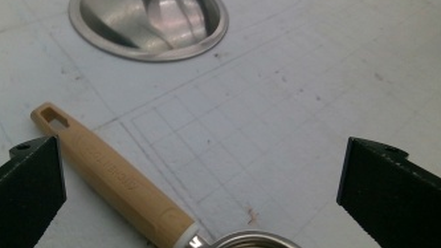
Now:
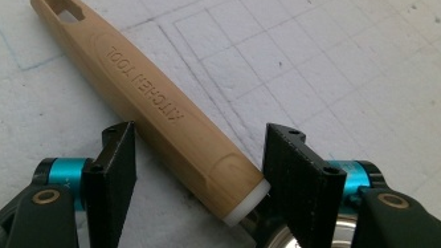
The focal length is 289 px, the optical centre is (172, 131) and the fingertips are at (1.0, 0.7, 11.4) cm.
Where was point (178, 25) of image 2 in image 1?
[134, 121]
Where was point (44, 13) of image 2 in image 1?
[41, 124]
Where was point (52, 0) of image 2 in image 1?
[46, 114]
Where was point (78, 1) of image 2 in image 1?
[65, 115]
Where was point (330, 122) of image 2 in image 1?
[246, 179]
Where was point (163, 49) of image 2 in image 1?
[125, 139]
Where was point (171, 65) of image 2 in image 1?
[131, 150]
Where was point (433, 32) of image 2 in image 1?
[315, 107]
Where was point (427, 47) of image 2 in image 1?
[311, 117]
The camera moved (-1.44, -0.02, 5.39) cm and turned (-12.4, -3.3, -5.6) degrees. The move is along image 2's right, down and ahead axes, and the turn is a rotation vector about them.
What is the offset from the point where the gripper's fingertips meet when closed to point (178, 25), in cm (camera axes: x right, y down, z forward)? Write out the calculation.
Same point in image 1: (134, 121)
Lens distortion: small
With the camera's turn undone = (134, 121) rotated by (12.4, 3.3, 5.6) degrees = (154, 54)
Parallax in y = 54 - 25 = 29 px
Pixels from centre = 54 - 131 = -77 px
Depth = (focal length * move down - pixels from centre * move ahead) / parallax = (289 * (-0.02) - (-77) * 5.39) / 29 = (-5.78 - (-415.03)) / 29 = 409.25 / 29 = 14.1 cm
Right of the camera = (x - centre x) * depth / focal length = (178 - 172) * 14.1 / 289 = 0.3 cm
Down from the camera = (y - centre y) * depth / focal length = (25 - 131) * 14.1 / 289 = -5.2 cm
Offset = (right, down, depth) - fingertips = (0.3, -5.2, 14.1) - (1.0, 0.7, 11.4) = (-0.7, -5.9, 2.7) cm
Would the fingertips close on that exact spot? no
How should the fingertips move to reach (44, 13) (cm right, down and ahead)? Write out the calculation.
Same point in image 1: (41, 124)
Lens distortion: small
With the camera's turn undone = (41, 124) rotated by (12.4, 3.3, 5.6) degrees = (61, 49)
Parallax in y = 49 - 13 = 36 px
Pixels from centre = 49 - 131 = -82 px
Depth = (focal length * move down - pixels from centre * move ahead) / parallax = (289 * (-0.02) - (-82) * 5.39) / 36 = (-5.78 - (-441.98)) / 36 = 436.2 / 36 = 12.1 cm
Right of the camera = (x - centre x) * depth / focal length = (44 - 172) * 12.1 / 289 = -5.4 cm
Down from the camera = (y - centre y) * depth / focal length = (13 - 131) * 12.1 / 289 = -4.9 cm
Offset = (right, down, depth) - fingertips = (-5.4, -4.9, 12.1) - (1.0, 0.7, 11.4) = (-6.4, -5.6, 0.7) cm
Would the fingertips close on that exact spot? no
